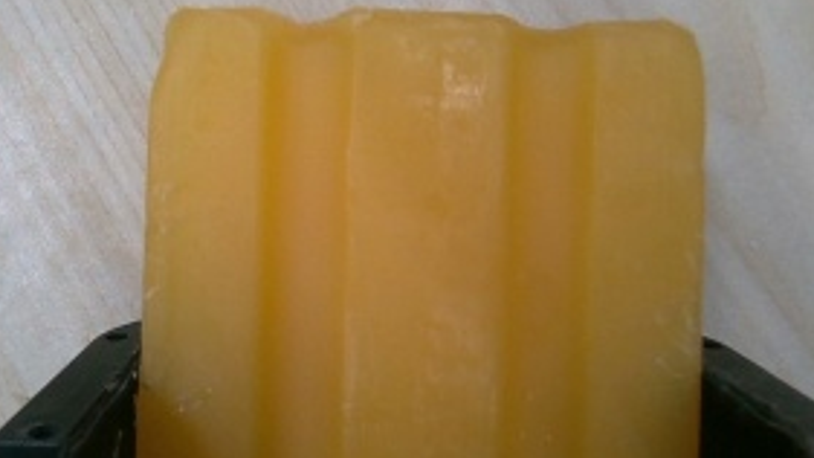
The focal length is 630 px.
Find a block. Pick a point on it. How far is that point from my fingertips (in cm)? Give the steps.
Where the fingertips would meet: at (387, 343), depth ≈ 11.2 cm
Block: at (421, 337), depth ≈ 7.4 cm
Ahead = object depth − fingertip depth = 7.4 − 11.2 = -3.8 cm
Right of the fingertips ≈ 0.1 cm
Down from the fingertips ≈ -0.3 cm
Total distance = √(ahead² + right² + down²) = √((-3.8)² + 0.1² + (-0.3)²) = 3.8 cm
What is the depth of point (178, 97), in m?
0.076
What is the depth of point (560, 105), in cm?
7.6
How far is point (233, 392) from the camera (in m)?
0.075
